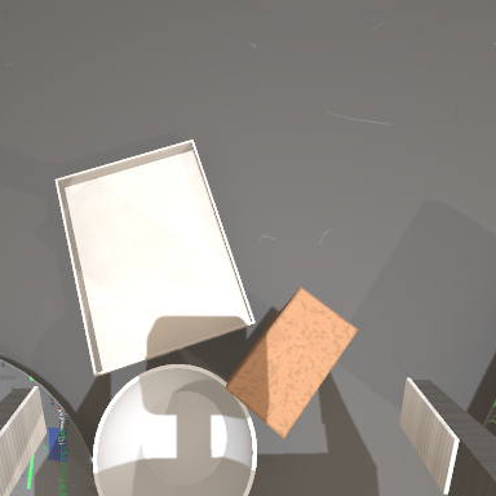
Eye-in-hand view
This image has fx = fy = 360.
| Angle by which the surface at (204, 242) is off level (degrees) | 0 |
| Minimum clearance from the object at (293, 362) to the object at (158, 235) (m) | 0.007 |
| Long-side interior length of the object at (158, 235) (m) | 0.133 |
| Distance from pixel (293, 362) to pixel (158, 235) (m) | 0.142 |
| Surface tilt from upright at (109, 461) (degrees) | 18 |
